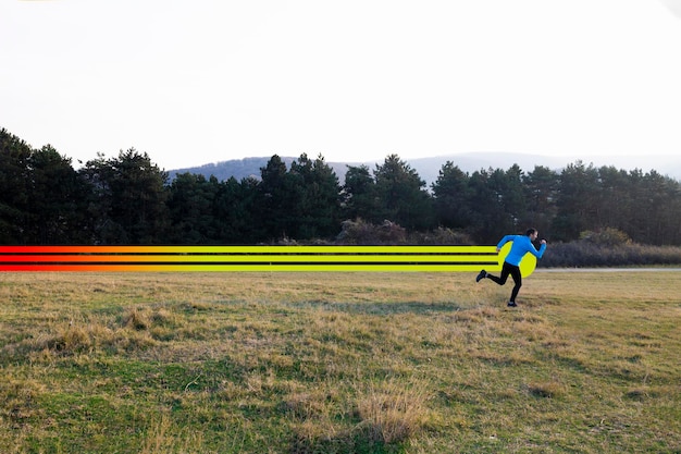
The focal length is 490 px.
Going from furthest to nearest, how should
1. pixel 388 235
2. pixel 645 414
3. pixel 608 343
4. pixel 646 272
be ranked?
pixel 388 235, pixel 646 272, pixel 608 343, pixel 645 414

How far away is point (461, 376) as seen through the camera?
6734 mm

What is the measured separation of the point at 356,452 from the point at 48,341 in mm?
5236

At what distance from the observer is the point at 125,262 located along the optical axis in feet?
80.6

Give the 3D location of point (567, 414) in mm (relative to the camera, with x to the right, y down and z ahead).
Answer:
(2586, 2133, 5559)

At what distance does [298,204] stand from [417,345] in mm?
31797

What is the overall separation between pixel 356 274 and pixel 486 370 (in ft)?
44.6

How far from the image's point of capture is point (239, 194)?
4044 cm

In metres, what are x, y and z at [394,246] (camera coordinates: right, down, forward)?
(3.07, 1.12, 27.83)

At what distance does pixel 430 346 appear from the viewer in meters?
8.06

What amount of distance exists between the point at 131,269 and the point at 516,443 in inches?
820

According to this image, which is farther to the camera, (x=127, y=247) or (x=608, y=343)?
(x=127, y=247)

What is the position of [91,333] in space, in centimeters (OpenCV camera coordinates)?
(-390, 167, 766)

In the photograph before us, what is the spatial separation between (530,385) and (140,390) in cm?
494

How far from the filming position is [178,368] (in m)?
6.62

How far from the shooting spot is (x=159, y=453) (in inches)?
173

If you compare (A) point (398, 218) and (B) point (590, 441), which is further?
(A) point (398, 218)

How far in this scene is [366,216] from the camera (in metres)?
40.0

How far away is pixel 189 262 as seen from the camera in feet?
79.0

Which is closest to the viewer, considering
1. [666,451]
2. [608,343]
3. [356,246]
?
[666,451]

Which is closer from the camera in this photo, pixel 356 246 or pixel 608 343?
pixel 608 343

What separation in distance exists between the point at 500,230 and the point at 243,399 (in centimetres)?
3775

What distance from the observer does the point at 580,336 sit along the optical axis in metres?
9.12
